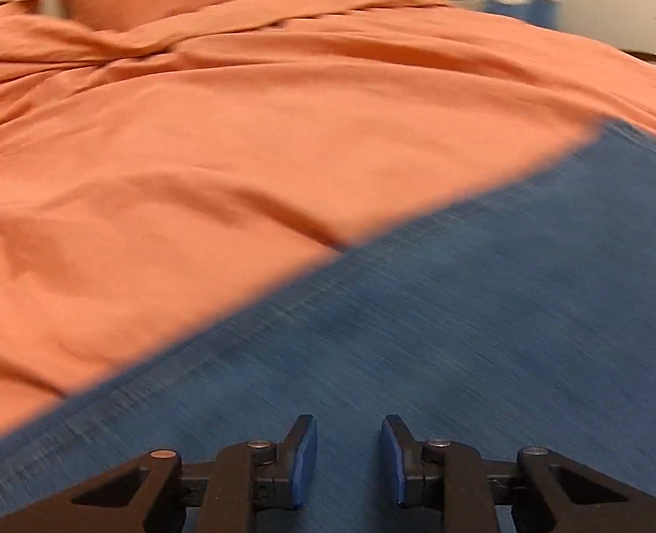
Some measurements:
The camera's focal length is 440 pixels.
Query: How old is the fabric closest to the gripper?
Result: I can't tell the fabric's age from the photo.
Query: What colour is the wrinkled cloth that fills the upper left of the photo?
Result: The wrinkled cloth is orange.
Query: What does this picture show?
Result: A two-fingered gripper is held over dark blue denim-like fabric, with rumpled orange cloth lying beyond it.
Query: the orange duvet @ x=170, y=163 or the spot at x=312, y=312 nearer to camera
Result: the spot at x=312, y=312
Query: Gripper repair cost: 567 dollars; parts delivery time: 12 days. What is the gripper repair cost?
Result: 567 dollars
